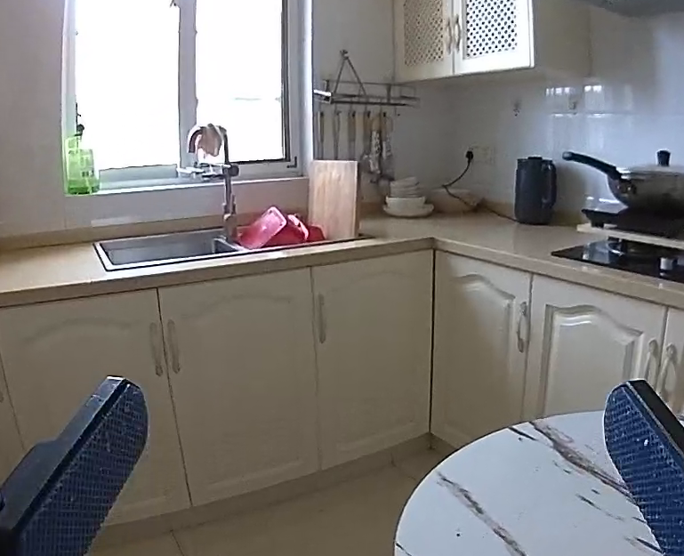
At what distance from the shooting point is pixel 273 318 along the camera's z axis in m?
1.457

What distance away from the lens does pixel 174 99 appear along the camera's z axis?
186.1 centimetres

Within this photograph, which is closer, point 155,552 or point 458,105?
point 155,552

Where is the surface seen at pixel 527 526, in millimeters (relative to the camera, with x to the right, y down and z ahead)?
(193, 269, 522)

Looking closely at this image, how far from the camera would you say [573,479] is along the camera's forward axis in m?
0.594

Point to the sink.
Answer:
(169, 247)

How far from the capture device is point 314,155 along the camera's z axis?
6.737 feet

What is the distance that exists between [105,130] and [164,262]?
0.704 m

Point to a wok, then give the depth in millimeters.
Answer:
[655,184], 1168 millimeters

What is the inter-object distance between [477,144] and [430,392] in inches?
41.79

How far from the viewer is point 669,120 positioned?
1454 millimetres

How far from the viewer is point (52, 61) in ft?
4.965

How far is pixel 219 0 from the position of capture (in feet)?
6.154

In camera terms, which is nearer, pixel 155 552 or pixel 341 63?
pixel 155 552

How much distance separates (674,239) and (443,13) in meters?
1.235

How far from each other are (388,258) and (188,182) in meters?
0.747

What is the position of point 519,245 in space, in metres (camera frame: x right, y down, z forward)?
(0.511, -0.087, 1.525)

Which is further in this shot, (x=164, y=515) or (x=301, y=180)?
(x=301, y=180)

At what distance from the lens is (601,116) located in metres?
1.675

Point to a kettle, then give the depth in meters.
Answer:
[534, 189], 1.817 meters
